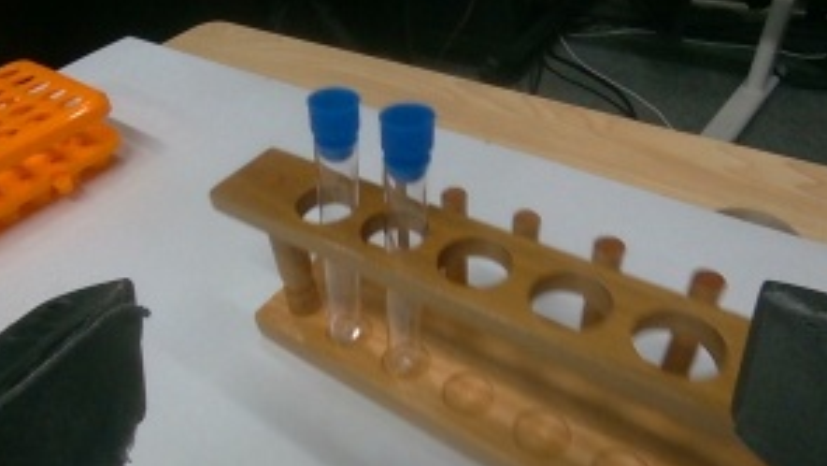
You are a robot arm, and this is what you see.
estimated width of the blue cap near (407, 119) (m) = 0.014
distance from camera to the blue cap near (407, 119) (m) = 0.172
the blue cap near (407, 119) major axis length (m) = 0.022
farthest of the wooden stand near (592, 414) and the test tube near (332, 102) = wooden stand
